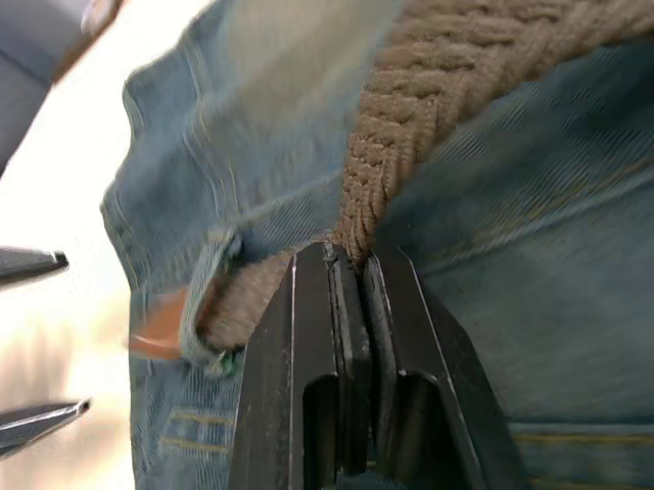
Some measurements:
excess range of the surface at (295, 230) relative to the surface at (619, 418):
73 millimeters
the surface at (638, 356) depth from viewpoint:
73 millimeters
depth of the surface at (318, 246):
83 millimeters
distance from camera to the surface at (340, 476):
67 millimeters
the surface at (489, 176) depth estimate:
99 millimeters
